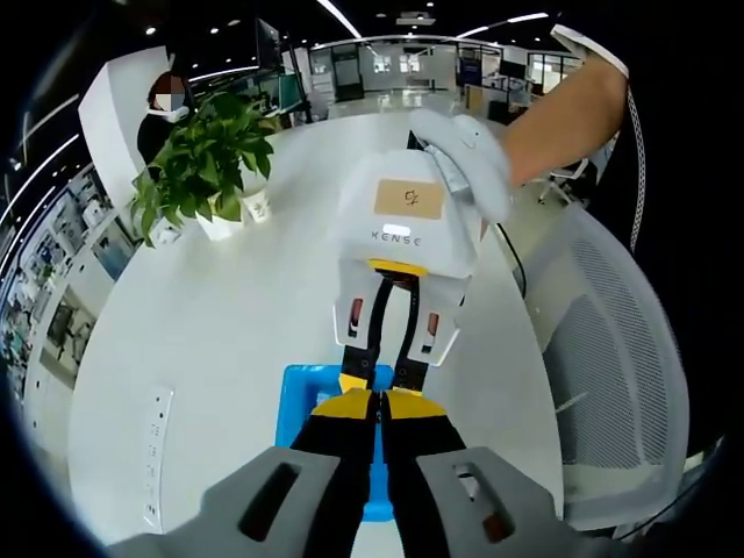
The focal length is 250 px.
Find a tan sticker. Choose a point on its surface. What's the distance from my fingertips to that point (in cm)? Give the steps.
Where the fingertips would meet: at (383, 394), depth ≈ 11.6 cm
Tan sticker: at (407, 198), depth ≈ 9.0 cm
Ahead = object depth - fingertip depth = 9.0 - 11.6 = -2.6 cm
Right of the fingertips ≈ 0.8 cm
Down from the fingertips ≈ -9.0 cm
Straight-line distance = √(ahead² + right² + down²) = √((-2.6)² + 0.8² + (-9.0)²) = 9.4 cm
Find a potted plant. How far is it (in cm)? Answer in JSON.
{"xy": [192, 180], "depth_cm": 36.5}
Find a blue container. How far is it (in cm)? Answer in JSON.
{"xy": [308, 386], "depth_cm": 27.8}
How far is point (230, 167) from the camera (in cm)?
41.8
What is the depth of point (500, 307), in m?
0.333
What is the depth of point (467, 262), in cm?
10.0
